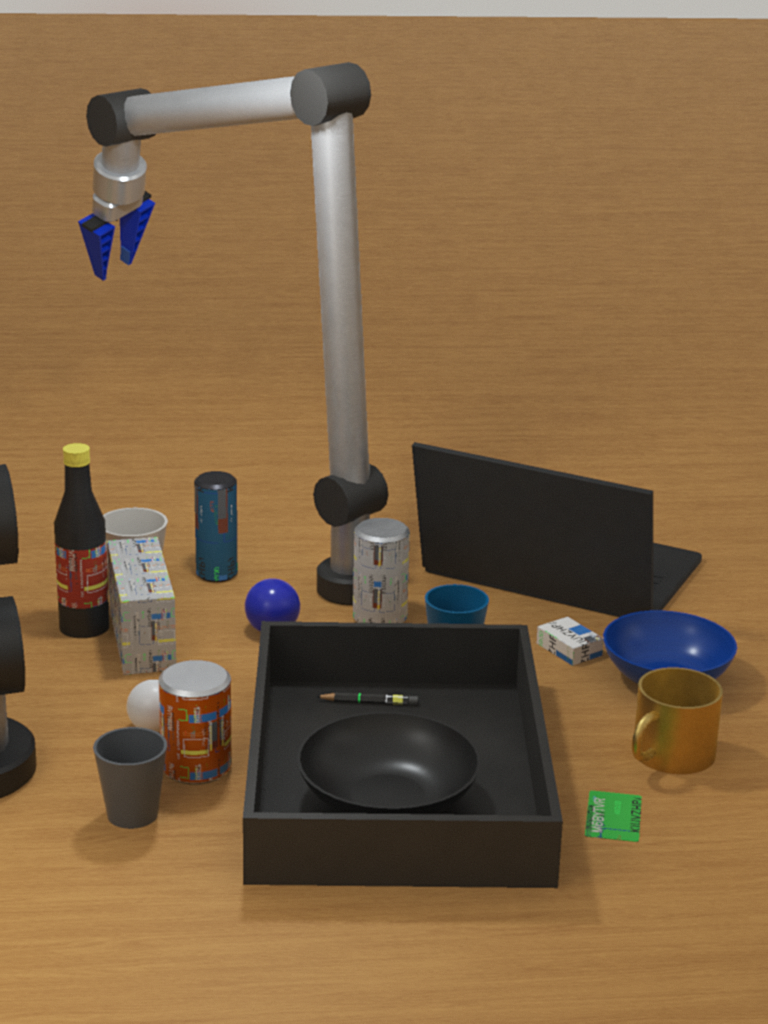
How far is the laptop at (543,533) from where the picture was taken?
Answer:
7.6 ft
How far is the box at (141,605) from where the picture was taken?
Answer:
7.0 ft
How far is the card at (613,816) from where the picture was taken?
Answer:
6.3 ft
